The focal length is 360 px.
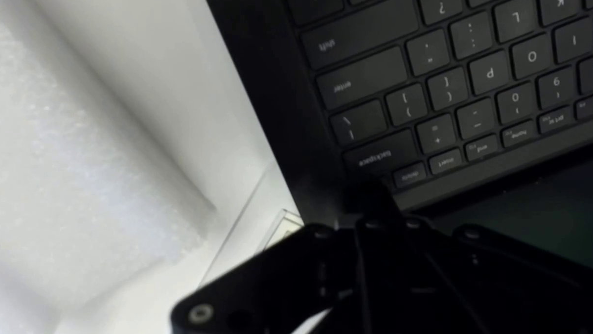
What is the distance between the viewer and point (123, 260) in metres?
0.176

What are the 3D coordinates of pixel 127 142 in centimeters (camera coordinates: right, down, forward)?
(-6.8, -1.0, 14.5)

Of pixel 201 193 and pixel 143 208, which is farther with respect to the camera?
pixel 201 193

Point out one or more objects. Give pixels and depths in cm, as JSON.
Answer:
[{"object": "delete key", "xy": [409, 174], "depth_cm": 16.8}, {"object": "backspace key", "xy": [378, 154], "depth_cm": 16.3}]

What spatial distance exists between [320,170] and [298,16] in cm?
6.5

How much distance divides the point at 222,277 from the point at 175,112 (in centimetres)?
9.1

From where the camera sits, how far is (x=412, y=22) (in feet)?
0.473

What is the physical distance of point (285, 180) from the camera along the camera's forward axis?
0.165 m

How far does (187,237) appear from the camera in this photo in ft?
0.504

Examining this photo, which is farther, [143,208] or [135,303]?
[135,303]

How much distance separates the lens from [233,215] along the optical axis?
18.3 centimetres

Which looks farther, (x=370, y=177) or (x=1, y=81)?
(x=370, y=177)

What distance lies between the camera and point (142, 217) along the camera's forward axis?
0.491 ft

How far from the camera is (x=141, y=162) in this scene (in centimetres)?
14.6

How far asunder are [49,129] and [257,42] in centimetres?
8.3

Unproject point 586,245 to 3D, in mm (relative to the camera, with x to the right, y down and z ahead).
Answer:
(159, 43, 193)

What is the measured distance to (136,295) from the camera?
0.195 meters

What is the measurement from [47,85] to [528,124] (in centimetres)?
19.8
